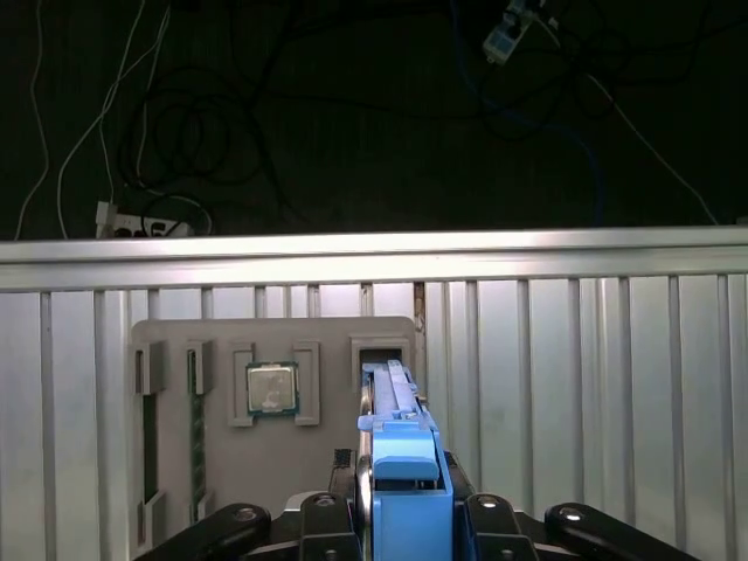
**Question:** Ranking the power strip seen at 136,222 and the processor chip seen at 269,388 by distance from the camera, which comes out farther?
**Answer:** Looks like the power strip.

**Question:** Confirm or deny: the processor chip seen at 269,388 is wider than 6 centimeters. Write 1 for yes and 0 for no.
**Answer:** 0

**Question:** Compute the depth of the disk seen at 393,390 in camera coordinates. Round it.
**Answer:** Roughly 19 centimeters.

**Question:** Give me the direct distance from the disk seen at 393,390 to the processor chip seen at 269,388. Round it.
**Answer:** Best guess: 16 centimeters.

